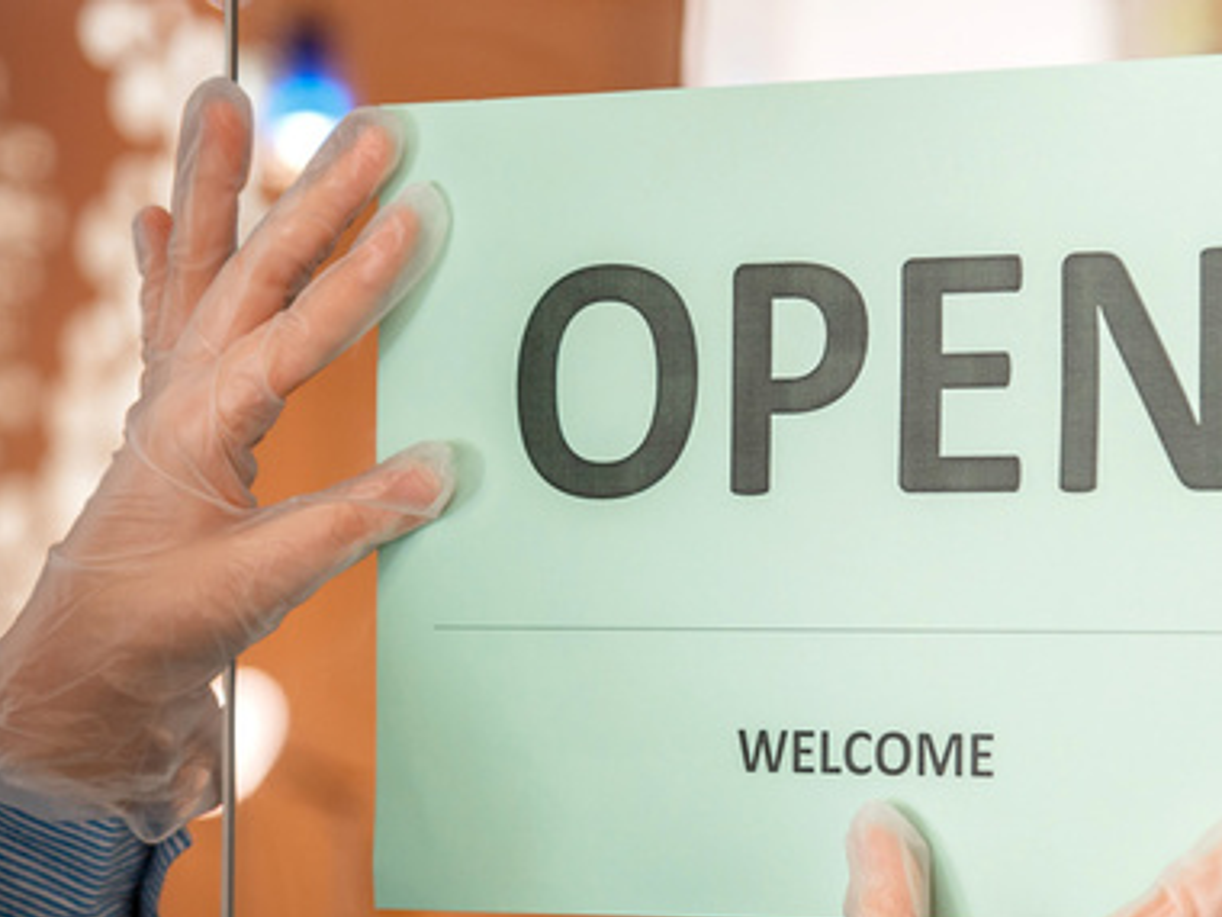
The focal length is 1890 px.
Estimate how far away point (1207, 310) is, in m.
0.44
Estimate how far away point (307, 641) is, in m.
0.50
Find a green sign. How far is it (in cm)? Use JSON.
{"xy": [898, 481], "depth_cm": 46.0}
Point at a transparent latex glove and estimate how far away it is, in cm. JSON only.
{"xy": [197, 474], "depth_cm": 49.9}
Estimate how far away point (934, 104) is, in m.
0.46
